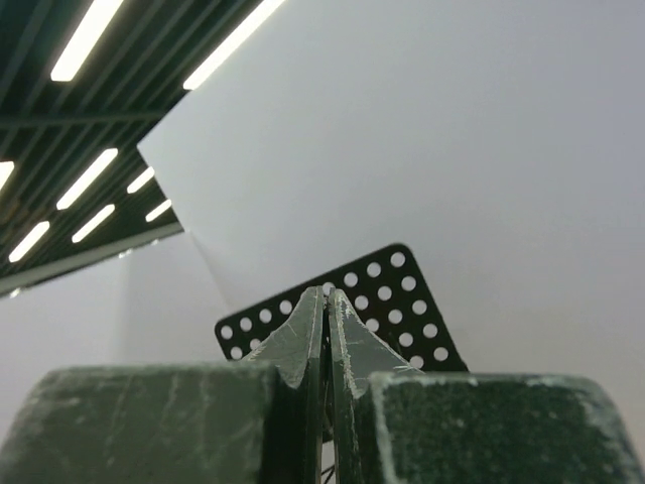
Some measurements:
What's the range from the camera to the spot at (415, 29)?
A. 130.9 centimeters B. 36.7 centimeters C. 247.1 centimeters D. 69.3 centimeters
D
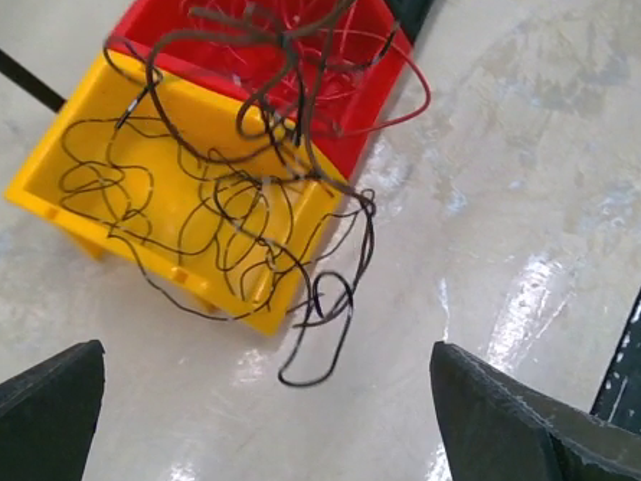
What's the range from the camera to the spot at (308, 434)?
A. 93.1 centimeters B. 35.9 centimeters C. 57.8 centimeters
B
